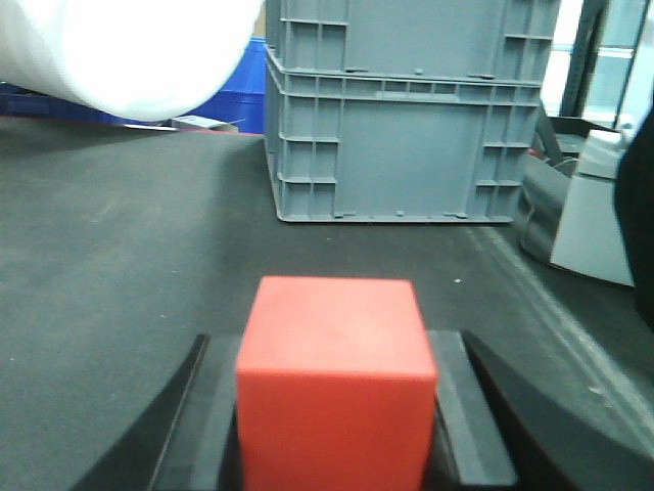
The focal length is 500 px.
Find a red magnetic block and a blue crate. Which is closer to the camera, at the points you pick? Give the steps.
Red magnetic block: at (337, 368), depth ≈ 8.1 cm
Blue crate: at (237, 102), depth ≈ 157.9 cm
Depths: 8.1 < 157.9
Closer: red magnetic block
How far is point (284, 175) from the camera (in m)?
0.763
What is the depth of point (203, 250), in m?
0.694
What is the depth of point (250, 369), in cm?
8.0
